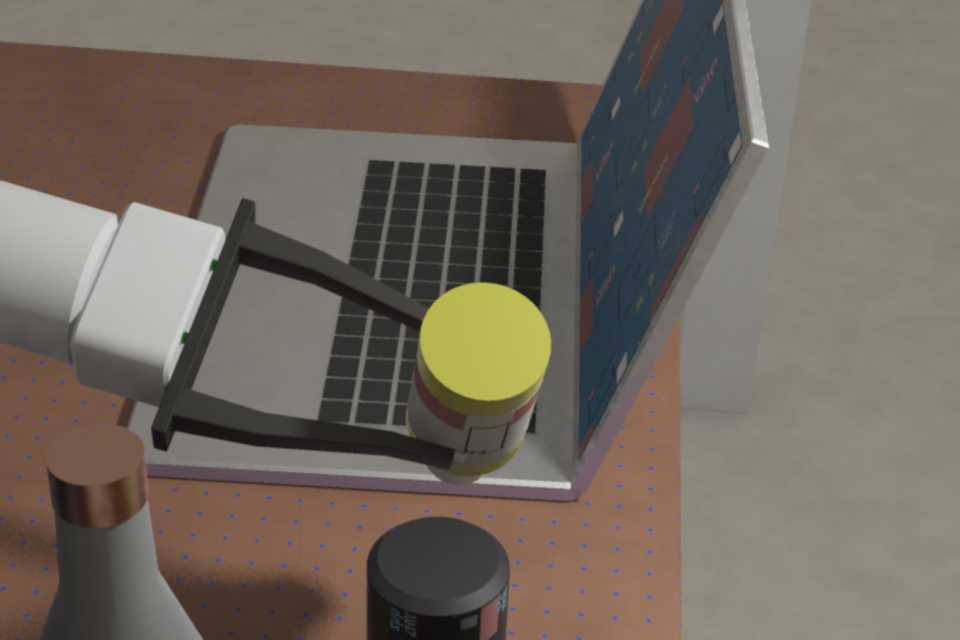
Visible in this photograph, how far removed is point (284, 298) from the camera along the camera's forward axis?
1019 mm

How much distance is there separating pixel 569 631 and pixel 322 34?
2.37m

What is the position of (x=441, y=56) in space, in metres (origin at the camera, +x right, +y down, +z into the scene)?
(-0.064, -0.439, 3.045)

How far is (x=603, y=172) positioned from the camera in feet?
3.48

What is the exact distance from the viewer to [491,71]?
300.7 centimetres

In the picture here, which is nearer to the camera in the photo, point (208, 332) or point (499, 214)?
point (208, 332)

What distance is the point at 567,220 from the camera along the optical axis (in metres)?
1.10

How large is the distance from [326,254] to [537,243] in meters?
0.34

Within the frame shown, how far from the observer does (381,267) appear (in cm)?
104.6

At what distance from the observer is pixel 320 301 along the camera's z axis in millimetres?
1018

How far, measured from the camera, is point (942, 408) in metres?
2.30

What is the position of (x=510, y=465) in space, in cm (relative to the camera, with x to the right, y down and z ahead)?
(1.5, 7.2, 90.7)

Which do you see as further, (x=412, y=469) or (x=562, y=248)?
(x=562, y=248)

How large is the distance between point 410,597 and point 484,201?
48.8 centimetres

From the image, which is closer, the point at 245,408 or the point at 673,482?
the point at 245,408

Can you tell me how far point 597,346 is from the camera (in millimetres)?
936

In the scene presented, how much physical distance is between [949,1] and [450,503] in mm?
2627
